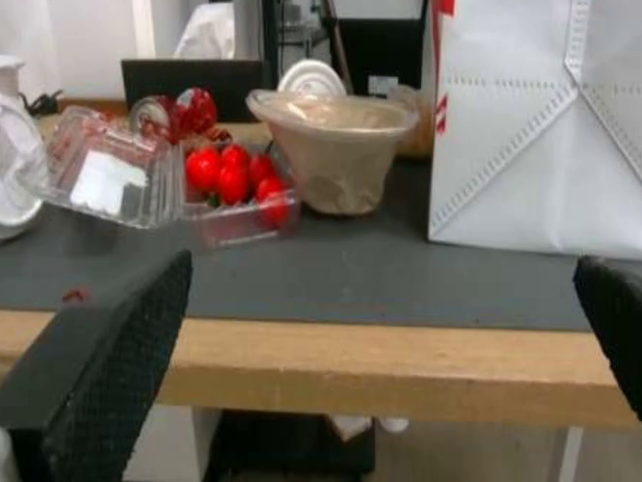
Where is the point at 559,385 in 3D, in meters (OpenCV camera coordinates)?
(0.109, 0.050, 0.208)

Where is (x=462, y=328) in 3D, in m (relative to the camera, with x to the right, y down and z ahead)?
(0.076, 0.035, 0.250)

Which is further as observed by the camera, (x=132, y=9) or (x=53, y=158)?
(x=132, y=9)

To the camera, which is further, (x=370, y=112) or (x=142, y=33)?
(x=142, y=33)

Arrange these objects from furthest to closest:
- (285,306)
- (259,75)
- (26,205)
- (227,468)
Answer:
(227,468) → (259,75) → (26,205) → (285,306)

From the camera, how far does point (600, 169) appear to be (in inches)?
12.33

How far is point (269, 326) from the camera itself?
10.31 inches

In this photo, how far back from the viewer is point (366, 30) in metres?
2.690

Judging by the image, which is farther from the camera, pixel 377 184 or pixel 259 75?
pixel 259 75

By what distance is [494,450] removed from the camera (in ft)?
4.120

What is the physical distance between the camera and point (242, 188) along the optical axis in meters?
0.416

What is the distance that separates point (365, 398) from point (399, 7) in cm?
262.6

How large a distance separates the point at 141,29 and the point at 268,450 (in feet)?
2.537

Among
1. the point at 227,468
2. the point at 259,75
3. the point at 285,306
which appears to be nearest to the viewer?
the point at 285,306

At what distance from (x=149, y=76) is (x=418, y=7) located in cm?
215.5

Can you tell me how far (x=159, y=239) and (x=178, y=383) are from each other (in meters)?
0.151

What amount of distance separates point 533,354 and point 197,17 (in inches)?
27.65

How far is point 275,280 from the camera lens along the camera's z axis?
0.997 ft

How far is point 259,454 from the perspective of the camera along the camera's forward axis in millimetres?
1158

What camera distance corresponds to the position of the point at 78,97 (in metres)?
0.854

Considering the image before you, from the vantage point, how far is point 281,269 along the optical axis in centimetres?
31.7

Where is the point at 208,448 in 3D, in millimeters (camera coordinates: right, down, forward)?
(-278, 387, 1168)

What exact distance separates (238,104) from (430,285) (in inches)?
21.37
